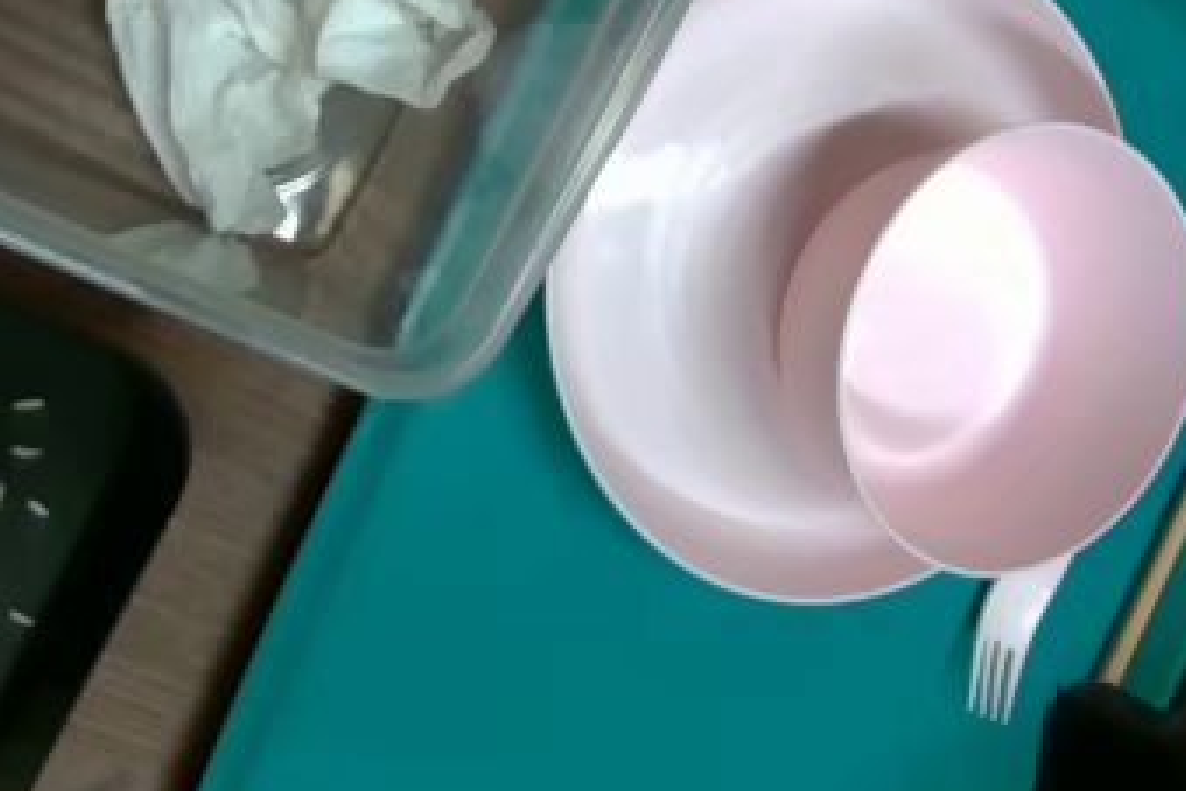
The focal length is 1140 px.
Question: From this photo, how wide is the pale pink bowl at (1012, 355)?
A. 51.2 centimetres B. 18.8 centimetres C. 31.0 centimetres D. 11.4 centimetres
Answer: D

Question: Please compute the straight-line distance between the pale pink bowl at (1012, 355) and the white fork at (1005, 635).
A. 17.7 centimetres B. 9.3 centimetres C. 4.8 centimetres
Answer: B

